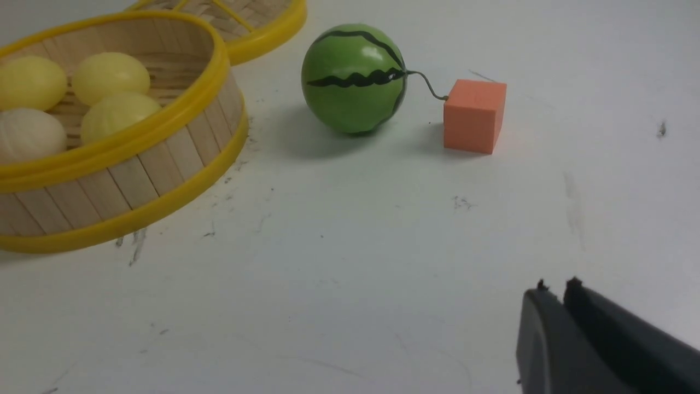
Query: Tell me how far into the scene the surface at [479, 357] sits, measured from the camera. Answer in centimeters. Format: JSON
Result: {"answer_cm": 24.1}
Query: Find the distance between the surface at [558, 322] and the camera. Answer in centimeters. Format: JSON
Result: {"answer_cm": 9.4}
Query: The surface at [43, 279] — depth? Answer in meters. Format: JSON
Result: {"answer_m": 0.319}
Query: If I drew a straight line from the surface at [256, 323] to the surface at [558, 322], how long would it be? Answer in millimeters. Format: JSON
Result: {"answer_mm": 206}
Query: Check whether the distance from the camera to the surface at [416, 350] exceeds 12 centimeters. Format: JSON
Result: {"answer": true}
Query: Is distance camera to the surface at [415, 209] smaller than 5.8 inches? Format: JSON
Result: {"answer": false}
